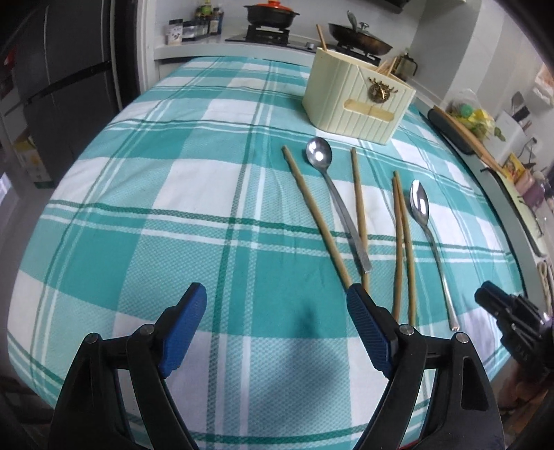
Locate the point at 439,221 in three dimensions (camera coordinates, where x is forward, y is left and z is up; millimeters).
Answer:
(242, -238, 11)

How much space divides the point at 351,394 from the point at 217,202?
0.19m

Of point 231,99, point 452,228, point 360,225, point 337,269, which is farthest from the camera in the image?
point 231,99

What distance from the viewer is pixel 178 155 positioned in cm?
21.7

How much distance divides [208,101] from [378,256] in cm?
34.6

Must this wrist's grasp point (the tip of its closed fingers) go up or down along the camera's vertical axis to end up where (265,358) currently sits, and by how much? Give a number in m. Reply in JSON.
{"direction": "down", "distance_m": 0.050}

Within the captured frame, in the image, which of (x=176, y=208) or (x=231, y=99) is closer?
(x=176, y=208)

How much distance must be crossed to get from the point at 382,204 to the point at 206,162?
206mm

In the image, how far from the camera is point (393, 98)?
0.806 ft

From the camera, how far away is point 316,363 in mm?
125

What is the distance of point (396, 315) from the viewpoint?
15.0cm

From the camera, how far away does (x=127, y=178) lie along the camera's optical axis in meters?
0.19

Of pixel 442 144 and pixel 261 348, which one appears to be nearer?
pixel 261 348

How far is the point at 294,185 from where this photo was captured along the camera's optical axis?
0.22 metres

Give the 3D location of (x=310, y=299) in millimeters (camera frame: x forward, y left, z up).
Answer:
(153, -26, -53)

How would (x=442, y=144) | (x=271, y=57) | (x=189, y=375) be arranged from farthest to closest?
1. (x=271, y=57)
2. (x=442, y=144)
3. (x=189, y=375)

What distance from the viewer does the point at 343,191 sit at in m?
0.23

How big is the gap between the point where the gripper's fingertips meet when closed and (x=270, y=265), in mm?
34

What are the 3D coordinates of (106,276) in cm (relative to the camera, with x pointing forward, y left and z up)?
(12.9, 13.4, -3.8)

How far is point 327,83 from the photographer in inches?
9.79

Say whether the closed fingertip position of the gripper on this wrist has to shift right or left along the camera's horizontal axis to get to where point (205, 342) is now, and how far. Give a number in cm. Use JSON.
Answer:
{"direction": "left", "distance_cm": 4.6}

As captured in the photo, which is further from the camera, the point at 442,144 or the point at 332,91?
the point at 442,144

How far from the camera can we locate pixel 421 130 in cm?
46.0

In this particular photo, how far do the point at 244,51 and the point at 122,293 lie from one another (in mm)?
741

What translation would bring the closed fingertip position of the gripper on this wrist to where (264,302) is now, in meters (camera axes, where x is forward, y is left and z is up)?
(0.015, 0.007, -0.017)

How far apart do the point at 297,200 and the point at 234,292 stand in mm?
110
